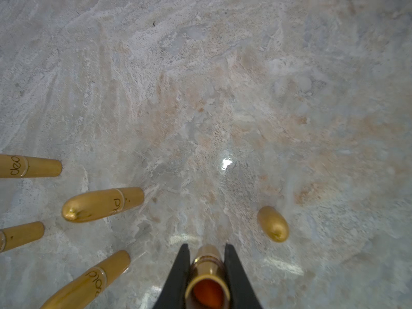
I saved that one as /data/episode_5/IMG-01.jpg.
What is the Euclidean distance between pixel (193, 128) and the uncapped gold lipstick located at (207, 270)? 125 mm
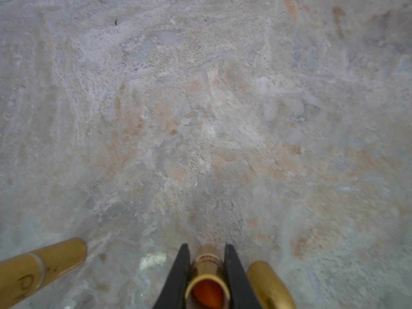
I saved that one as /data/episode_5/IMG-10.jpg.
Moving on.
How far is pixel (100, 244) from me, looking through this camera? 122 mm
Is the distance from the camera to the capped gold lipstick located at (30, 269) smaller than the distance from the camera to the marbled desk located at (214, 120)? Yes
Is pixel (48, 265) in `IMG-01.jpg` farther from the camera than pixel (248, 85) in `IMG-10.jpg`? Yes
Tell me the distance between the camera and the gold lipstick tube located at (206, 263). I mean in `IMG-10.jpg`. 76 mm
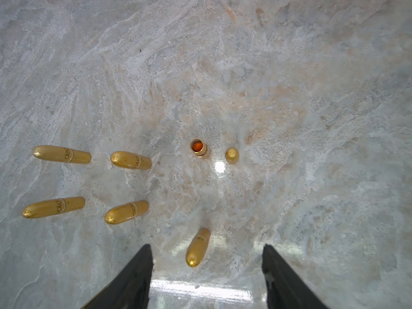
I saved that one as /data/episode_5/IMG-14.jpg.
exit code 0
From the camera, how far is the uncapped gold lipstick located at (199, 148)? 195 mm
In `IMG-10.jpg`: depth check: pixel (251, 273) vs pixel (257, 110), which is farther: Pixel (257, 110)
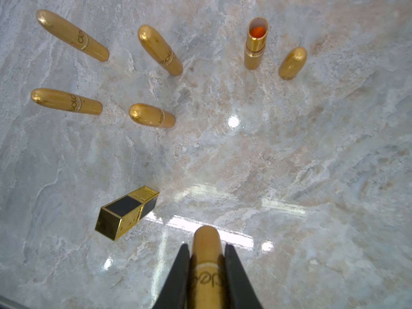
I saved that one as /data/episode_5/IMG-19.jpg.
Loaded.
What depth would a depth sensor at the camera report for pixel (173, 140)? 218 mm
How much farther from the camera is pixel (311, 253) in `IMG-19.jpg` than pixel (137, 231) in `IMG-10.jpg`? 73 mm
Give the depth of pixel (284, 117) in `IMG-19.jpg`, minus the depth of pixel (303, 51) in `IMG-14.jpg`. -58 mm
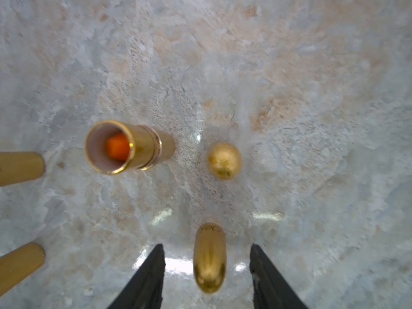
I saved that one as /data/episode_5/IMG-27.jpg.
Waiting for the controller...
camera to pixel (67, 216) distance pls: 119 mm
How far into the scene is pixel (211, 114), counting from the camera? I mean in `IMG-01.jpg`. 172 mm
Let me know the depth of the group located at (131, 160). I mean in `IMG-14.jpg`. 209 mm
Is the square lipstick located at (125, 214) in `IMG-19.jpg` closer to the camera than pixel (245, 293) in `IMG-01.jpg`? No
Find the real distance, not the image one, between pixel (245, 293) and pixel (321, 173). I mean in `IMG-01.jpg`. 127 mm
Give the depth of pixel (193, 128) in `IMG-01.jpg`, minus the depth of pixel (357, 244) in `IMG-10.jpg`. 57 mm
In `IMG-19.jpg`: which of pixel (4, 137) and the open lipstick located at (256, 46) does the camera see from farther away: Pixel (4, 137)
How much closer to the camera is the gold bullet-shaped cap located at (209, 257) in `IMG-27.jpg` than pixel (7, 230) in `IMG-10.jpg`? 41 mm
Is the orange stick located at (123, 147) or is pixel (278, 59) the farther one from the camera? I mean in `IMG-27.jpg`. Pixel (278, 59)
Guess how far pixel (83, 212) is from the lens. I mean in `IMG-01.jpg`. 109 mm
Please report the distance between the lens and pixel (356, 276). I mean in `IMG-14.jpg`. 205 mm
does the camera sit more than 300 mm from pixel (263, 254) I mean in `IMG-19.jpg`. No
